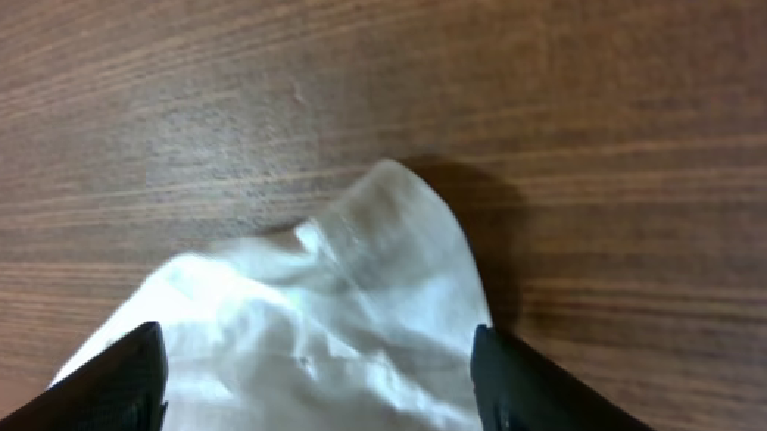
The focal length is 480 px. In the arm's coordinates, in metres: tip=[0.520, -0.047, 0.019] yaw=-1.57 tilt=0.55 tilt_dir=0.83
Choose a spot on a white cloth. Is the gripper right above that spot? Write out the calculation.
White cloth: at (320, 315)
Spot straight below the gripper: (364, 313)
Offset right in the image ~ -0.012 m
Offset up in the image ~ -0.002 m
Image right, in the arm's axes = (cos(yaw), sin(yaw)) = (cos(-1.57), sin(-1.57)) = (0.001, -1.000)
Image up, in the arm's axes = (-sin(yaw), cos(yaw)) = (1.000, 0.001)
Move = offset right * image right + offset up * image up = -0.012 * (0.001, -1.000) + (-0.002) * (1.000, 0.001) = (-0.002, 0.012) m
Target = tip + move = (0.520, -0.047) + (-0.002, 0.012) = (0.518, -0.035) m
Length of the move = sqrt((-0.002)**2 + 0.012**2) = 0.012 m
Lined up (within 0.02 m)? 0.012 < 0.02, so yes
